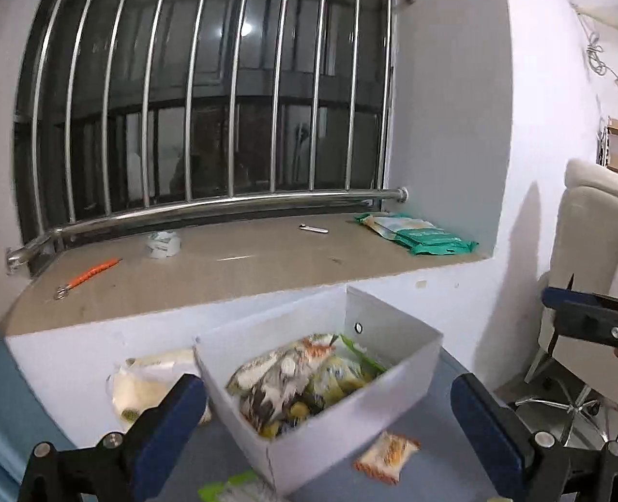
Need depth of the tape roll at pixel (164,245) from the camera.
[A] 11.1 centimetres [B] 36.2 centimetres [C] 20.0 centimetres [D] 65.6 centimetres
[D]
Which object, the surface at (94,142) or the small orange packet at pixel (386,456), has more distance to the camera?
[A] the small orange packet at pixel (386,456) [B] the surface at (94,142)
[B]
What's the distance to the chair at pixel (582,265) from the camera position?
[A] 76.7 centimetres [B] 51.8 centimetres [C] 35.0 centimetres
[B]
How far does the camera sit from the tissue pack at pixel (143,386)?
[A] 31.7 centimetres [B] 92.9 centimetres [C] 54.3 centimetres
[A]
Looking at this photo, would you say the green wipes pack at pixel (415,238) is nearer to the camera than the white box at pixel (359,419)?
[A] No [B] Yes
[A]
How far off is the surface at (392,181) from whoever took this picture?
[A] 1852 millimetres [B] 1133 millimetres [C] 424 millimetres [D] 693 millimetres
[B]
